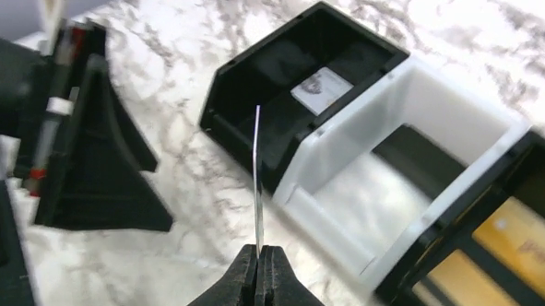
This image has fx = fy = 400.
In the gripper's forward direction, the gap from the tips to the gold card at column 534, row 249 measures 11 centimeters.
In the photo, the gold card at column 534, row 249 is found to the right of the gripper.
